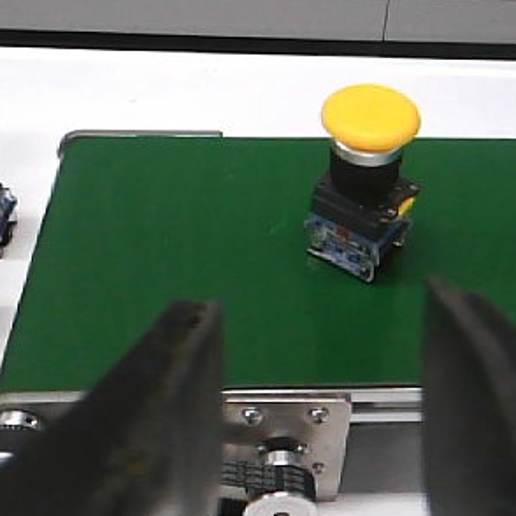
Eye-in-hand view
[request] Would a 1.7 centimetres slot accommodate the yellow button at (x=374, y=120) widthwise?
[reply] no
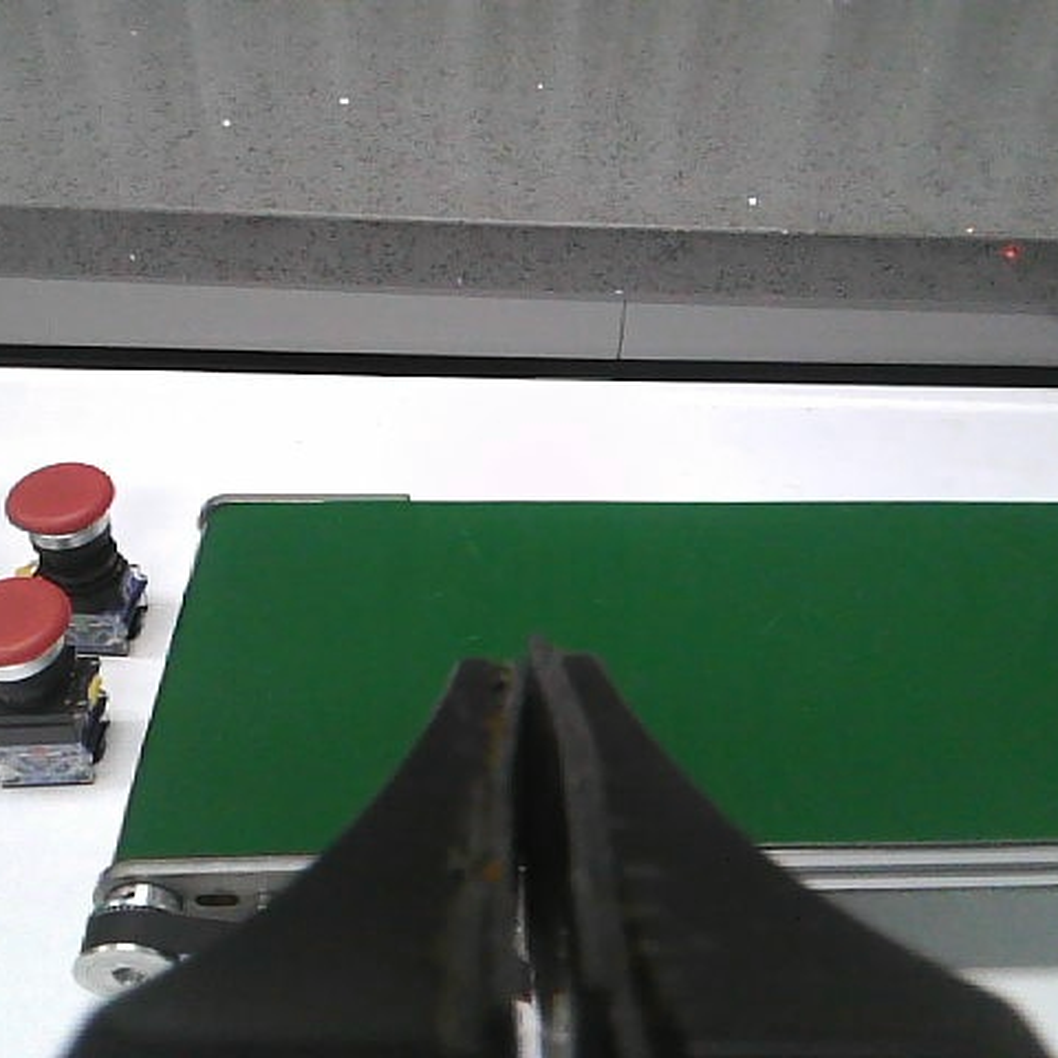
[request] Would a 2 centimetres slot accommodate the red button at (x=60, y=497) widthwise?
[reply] no
